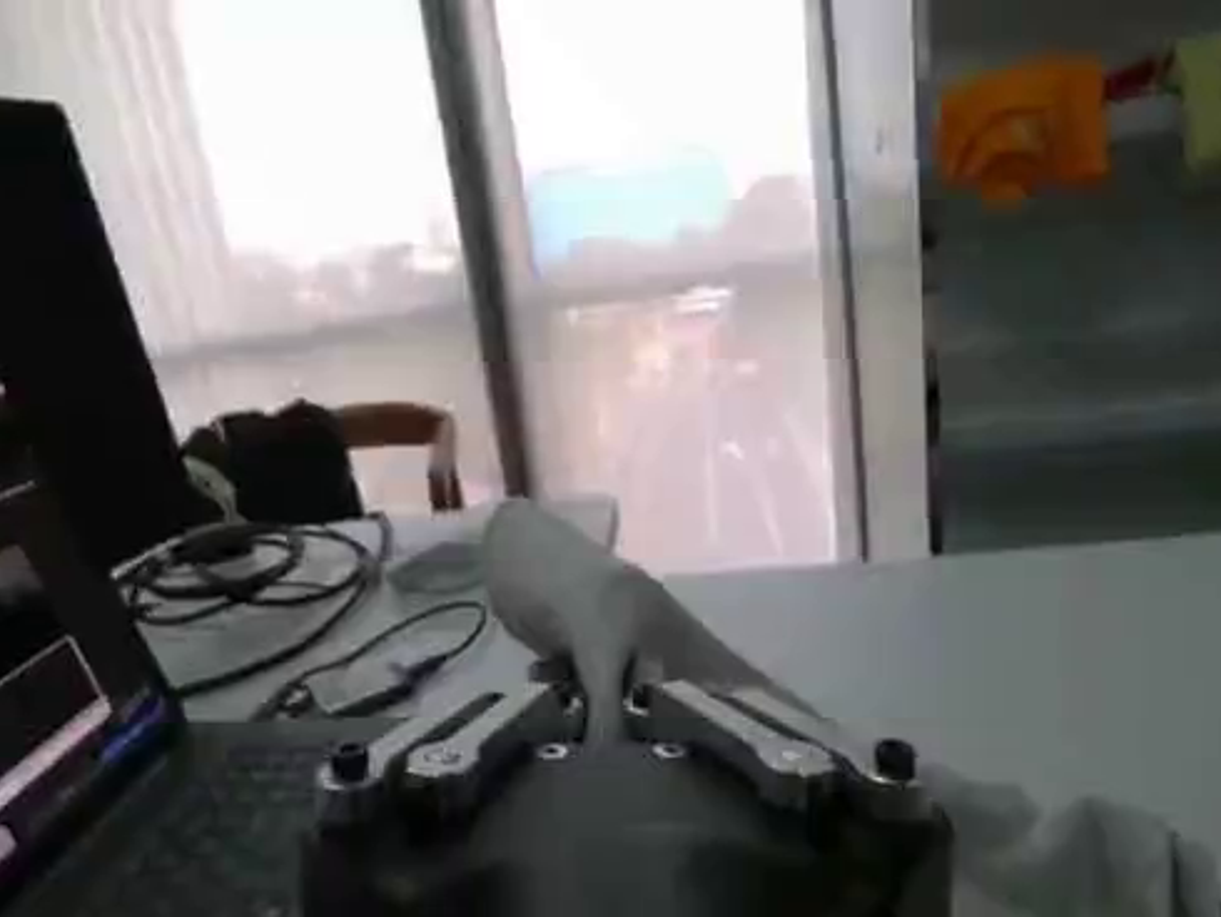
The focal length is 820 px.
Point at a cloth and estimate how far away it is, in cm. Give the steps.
Pixel: (1022, 128)
Edge pixels: (1008, 67), (1038, 188)
Span in the image = √((1038 − 1008)² + (188 − 67)²) = 125 px
Real span ≈ 14.6 cm
Depth = focal length × real span ÷ span in the image = 820 × 14.6 ÷ 125 = 95.8 cm
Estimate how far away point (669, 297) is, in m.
1.694
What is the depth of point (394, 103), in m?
1.722
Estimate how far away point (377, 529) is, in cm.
83.8
